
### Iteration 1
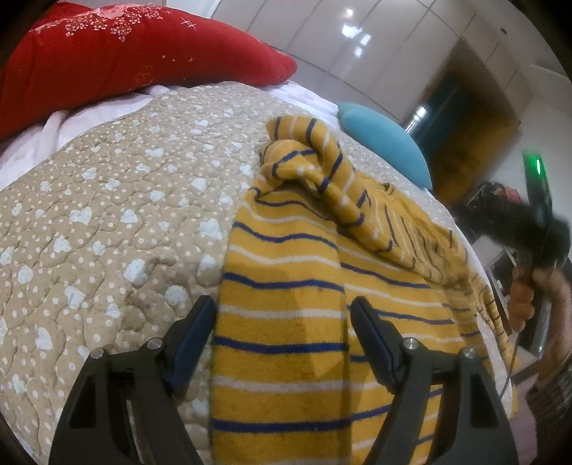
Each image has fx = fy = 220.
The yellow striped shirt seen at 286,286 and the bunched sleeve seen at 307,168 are 103 millimetres apart.
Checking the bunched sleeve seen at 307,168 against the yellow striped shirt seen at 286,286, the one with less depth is the yellow striped shirt.
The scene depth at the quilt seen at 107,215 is 104 millimetres.
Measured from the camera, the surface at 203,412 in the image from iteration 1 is 68 millimetres away.

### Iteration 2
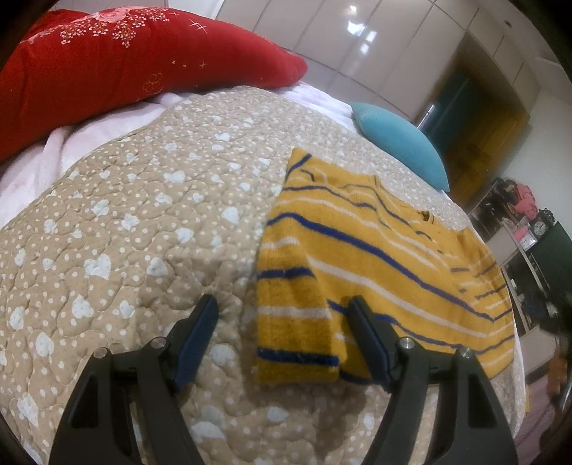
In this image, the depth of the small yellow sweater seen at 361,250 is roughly 133 millimetres.
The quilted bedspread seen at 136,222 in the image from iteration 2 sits 112 millimetres from the camera.
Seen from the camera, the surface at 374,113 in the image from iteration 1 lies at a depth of 648 millimetres.
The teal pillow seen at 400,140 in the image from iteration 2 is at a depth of 577 millimetres.
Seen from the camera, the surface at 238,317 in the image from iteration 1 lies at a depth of 103 millimetres.
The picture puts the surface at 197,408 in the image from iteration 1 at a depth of 68 millimetres.
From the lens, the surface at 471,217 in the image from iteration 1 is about 1579 millimetres away.
